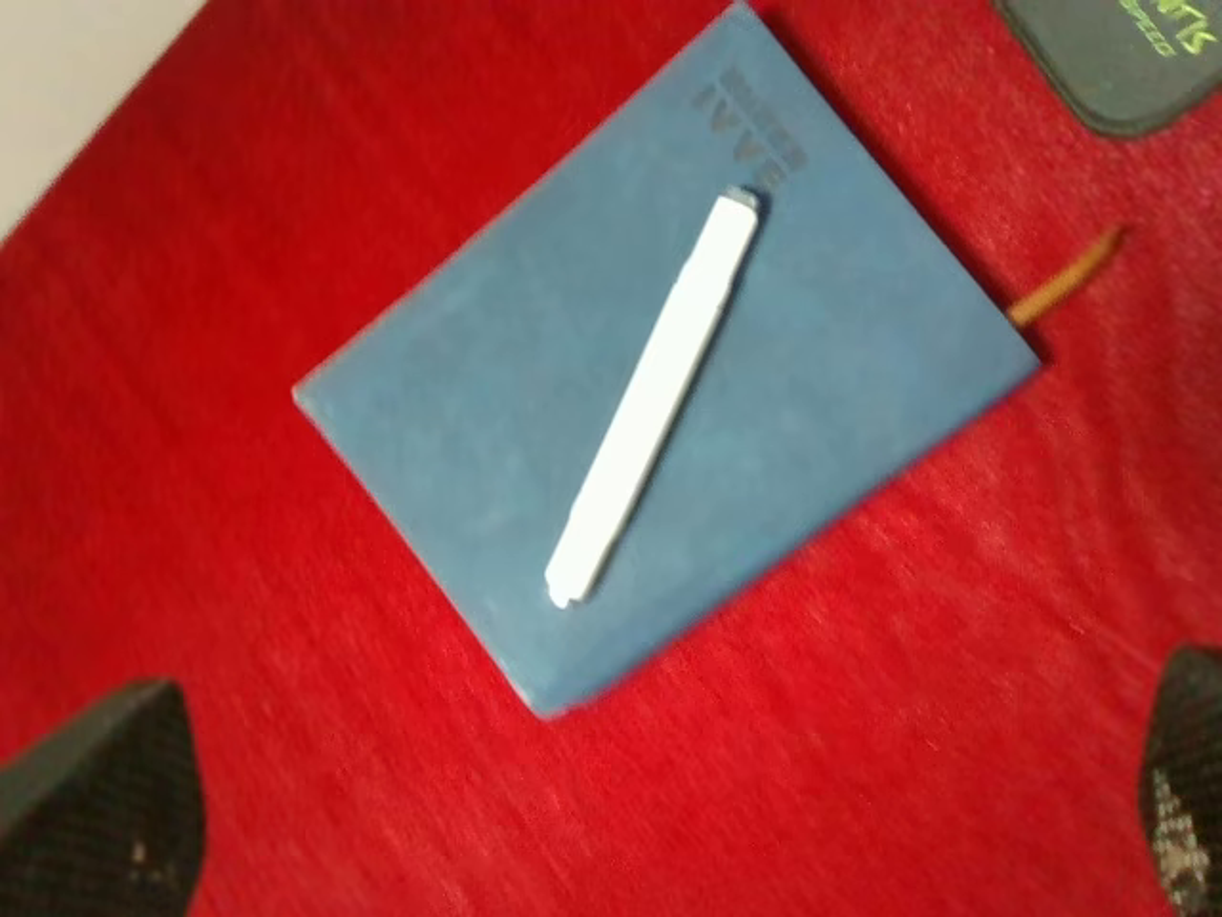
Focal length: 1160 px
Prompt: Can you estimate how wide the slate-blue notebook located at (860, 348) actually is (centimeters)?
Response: 20.8 centimeters.

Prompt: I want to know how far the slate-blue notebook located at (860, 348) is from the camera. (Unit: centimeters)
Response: 38.5 centimeters.

